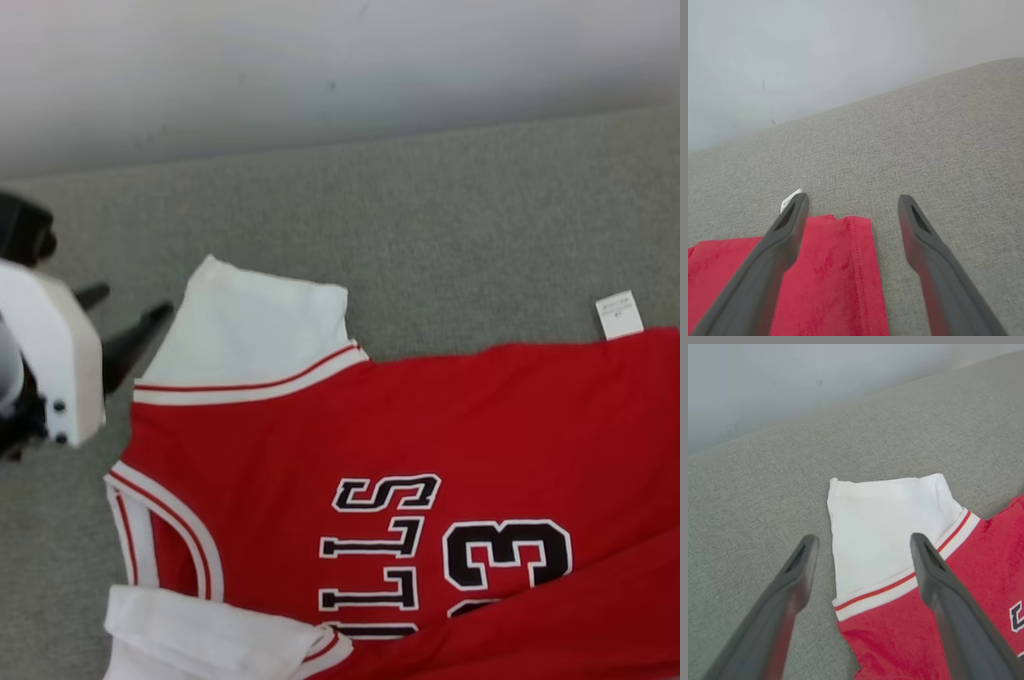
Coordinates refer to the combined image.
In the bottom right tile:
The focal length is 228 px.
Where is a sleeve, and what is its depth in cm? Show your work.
Pixel: (888, 522)
Opposite edges: (832, 540), (949, 529)
Size in pixels = √((949 - 832)² + (540 - 529)²) = 118 px
Real size ≈ 11.0 cm
Distance from the camera = focal length · real size / size in pixels = 228 · 11.0 / 118 = 21.3 cm
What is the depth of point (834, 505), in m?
0.216
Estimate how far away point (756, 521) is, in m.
0.208
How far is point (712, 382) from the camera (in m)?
0.330
